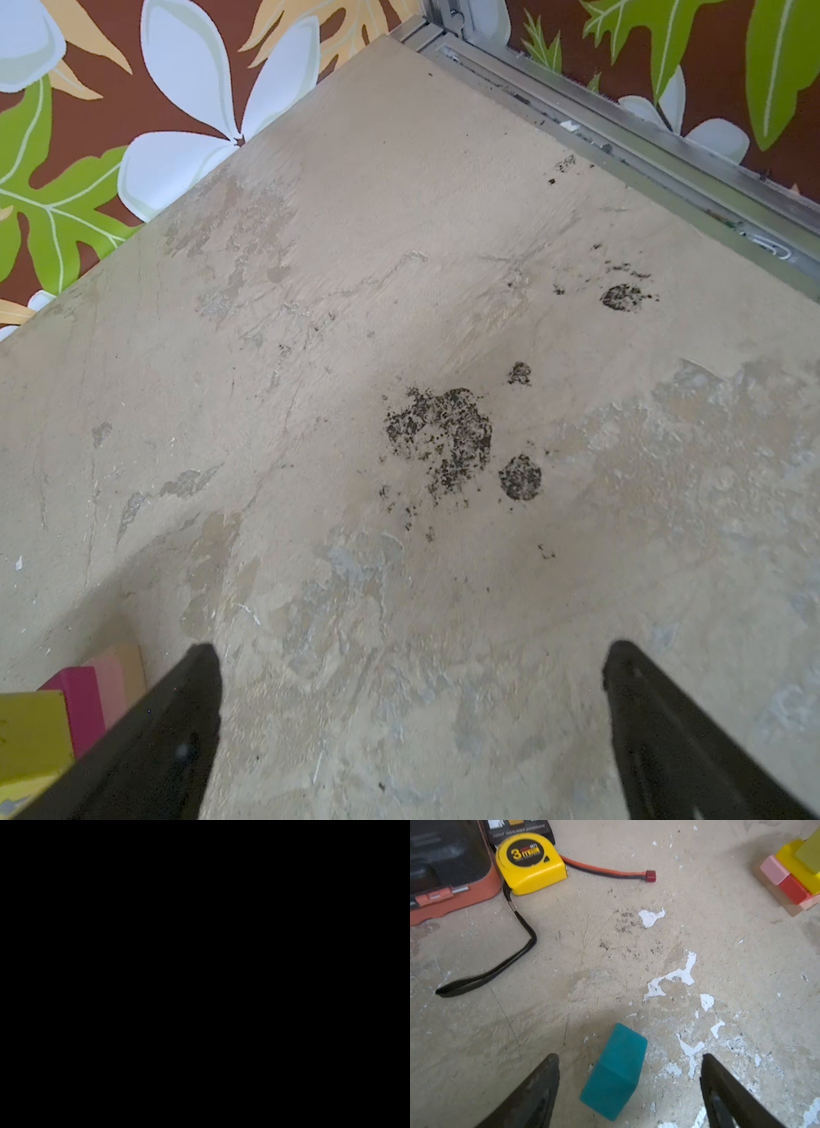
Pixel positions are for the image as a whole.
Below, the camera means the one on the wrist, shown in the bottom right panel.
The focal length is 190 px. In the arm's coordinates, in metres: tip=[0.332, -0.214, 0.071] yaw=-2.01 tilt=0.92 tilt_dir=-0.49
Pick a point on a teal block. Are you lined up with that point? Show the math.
Teal block: at (614, 1072)
Spot straight below the gripper: (624, 1065)
Offset right in the image ≈ -0.007 m
Offset up in the image ≈ -0.004 m
Image right, in the arm's axes = (cos(yaw), sin(yaw)) = (cos(-2.01), sin(-2.01)) = (-0.425, -0.905)
Image up, in the arm's axes = (-sin(yaw), cos(yaw)) = (0.905, -0.425)
Move = offset right · image right + offset up · image up = -0.007 · (-0.425, -0.905) + (-0.004) · (0.905, -0.425) = (-0.001, 0.008) m
New position = tip + move = (0.332, -0.214) + (-0.001, 0.008) = (0.331, -0.206) m
Length of the move = √((-0.001)² + 0.008²) = 0.008 m
Lined up (within 0.02 m)? 0.008 < 0.02, so yes
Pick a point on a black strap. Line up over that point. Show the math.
Black strap: at (486, 974)
Spot straight below the gripper: (624, 1065)
Offset right in the image ≈ -0.117 m
Offset up in the image ≈ 0.064 m
Image right, in the arm's axes = (cos(yaw), sin(yaw)) = (cos(-2.01), sin(-2.01)) = (-0.425, -0.905)
Image up, in the arm's axes = (-sin(yaw), cos(yaw)) = (0.905, -0.425)
Move = offset right · image right + offset up · image up = -0.117 · (-0.425, -0.905) + 0.064 · (0.905, -0.425) = (0.108, 0.079) m
New position = tip + move = (0.332, -0.214) + (0.108, 0.079) = (0.440, -0.135) m
Length of the move = √(0.108² + 0.079²) = 0.134 m
Lined up before the move (within 0.02 m)? 0.134 ≥ 0.02, so no
